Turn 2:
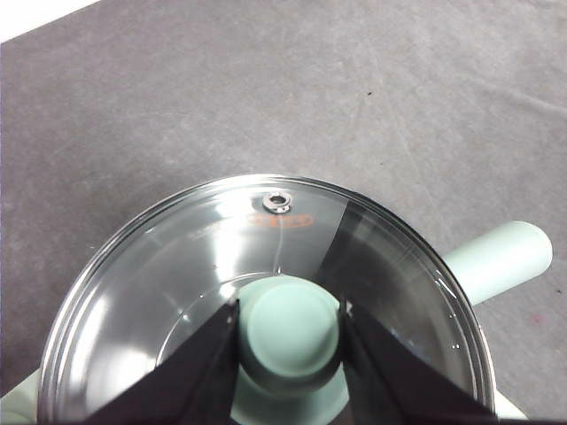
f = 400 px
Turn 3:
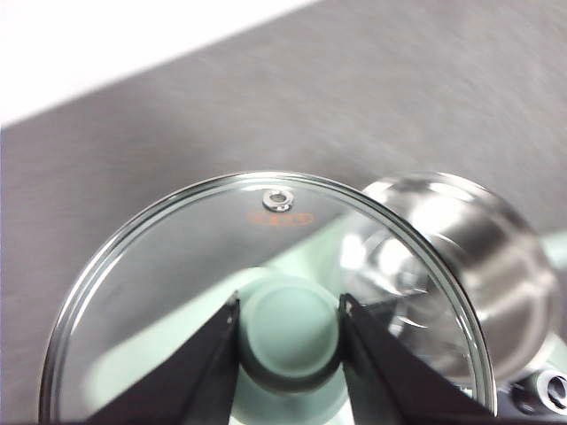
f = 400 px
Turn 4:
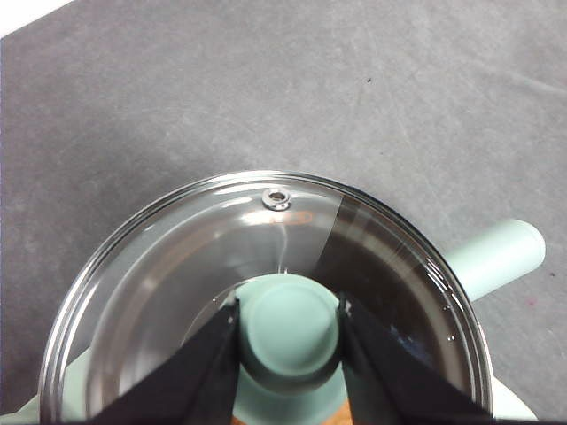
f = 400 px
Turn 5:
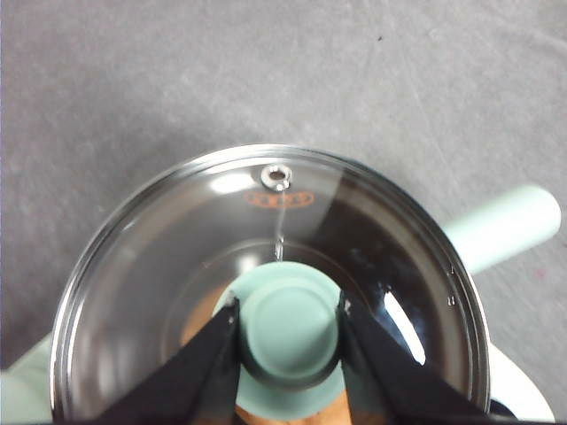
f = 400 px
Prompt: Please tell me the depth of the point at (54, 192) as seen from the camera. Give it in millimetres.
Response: ~314 mm.

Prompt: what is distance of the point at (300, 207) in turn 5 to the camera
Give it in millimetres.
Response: ~177 mm.

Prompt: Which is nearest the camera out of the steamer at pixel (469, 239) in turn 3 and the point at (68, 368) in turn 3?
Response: The point at (68, 368) in turn 3.

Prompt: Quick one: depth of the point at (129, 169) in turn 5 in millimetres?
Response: ~325 mm.

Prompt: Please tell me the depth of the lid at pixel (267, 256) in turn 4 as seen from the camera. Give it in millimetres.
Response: ~181 mm.

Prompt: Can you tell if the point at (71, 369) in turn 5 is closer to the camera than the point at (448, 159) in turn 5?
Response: Yes.

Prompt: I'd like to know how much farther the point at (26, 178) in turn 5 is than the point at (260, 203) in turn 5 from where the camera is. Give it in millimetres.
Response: ~139 mm.

